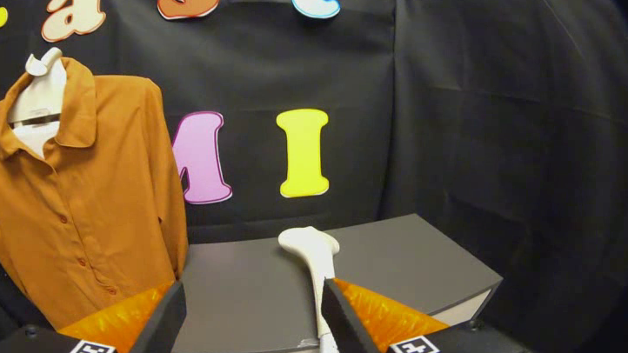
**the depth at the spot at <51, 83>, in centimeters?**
29.4

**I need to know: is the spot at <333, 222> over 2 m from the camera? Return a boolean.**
False

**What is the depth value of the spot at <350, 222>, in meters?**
1.115

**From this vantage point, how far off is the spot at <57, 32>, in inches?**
19.2

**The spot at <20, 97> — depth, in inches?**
10.7

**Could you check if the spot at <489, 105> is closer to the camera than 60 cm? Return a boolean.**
False

